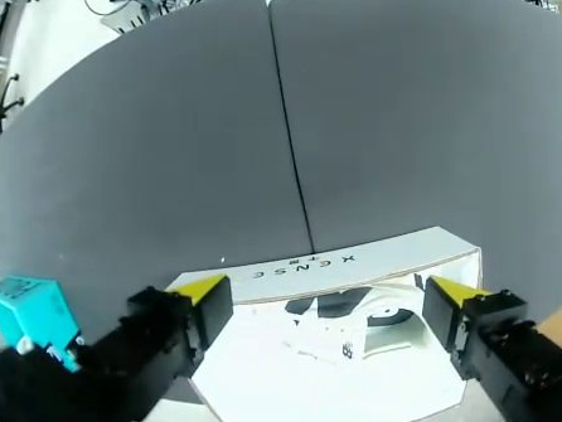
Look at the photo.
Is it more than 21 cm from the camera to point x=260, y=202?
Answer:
yes
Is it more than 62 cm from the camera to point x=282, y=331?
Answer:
no
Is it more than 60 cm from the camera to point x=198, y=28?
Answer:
no
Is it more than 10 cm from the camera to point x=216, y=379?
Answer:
yes
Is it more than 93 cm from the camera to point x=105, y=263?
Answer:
no
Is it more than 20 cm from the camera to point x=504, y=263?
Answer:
yes
